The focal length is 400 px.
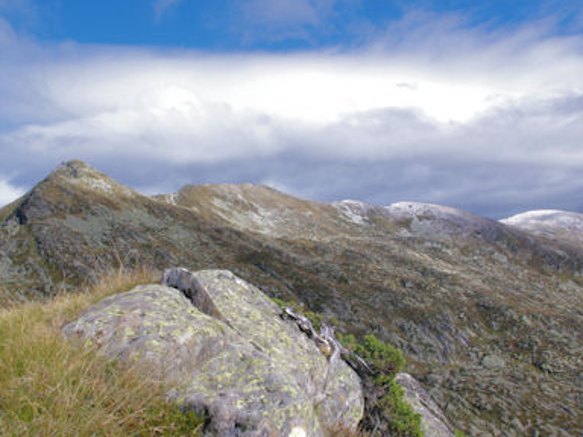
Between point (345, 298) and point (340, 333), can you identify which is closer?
point (340, 333)

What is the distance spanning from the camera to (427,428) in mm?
14867

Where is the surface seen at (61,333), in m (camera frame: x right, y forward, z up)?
(-3.53, 5.79, -1.78)

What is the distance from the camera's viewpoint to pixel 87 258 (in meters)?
73.5

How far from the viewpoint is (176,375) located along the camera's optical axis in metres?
5.66

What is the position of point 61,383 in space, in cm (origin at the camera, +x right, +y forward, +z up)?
(-262, 429, -189)

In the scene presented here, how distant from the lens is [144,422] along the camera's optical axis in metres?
4.64

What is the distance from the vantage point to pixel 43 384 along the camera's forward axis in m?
4.23

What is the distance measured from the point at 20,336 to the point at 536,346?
3588 inches

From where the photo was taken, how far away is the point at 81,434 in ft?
13.1

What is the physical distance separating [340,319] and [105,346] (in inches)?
2778

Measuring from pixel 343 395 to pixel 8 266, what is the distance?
78274 mm

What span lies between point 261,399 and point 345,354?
27.4 ft

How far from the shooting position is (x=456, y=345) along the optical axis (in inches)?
2929

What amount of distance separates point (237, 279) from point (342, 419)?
4.88 meters

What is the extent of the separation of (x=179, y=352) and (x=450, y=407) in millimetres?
51409

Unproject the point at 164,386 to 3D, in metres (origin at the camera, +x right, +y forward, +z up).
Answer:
(-1.76, 5.31, -2.33)

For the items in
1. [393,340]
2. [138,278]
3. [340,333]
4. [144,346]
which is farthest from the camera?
[393,340]

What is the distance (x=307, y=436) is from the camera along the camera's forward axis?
5.52m

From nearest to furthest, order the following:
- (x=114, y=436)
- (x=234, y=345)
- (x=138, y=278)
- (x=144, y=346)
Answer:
1. (x=114, y=436)
2. (x=144, y=346)
3. (x=234, y=345)
4. (x=138, y=278)

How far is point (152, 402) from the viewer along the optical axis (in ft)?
16.0

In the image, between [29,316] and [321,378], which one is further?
[321,378]

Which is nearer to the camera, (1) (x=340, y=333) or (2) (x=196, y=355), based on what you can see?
(2) (x=196, y=355)
